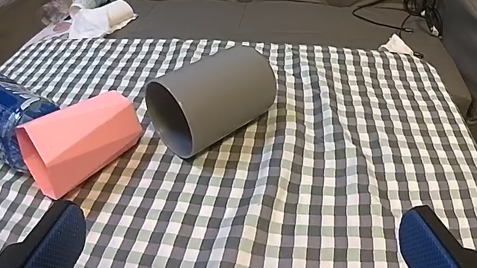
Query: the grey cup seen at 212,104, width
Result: 2.7 in.
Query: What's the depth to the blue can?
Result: 10.9 in.
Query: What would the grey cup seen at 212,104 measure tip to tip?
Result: 4.7 in.
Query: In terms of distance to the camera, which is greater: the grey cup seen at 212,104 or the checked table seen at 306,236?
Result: The grey cup.
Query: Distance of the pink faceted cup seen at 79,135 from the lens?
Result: 10.6 in.
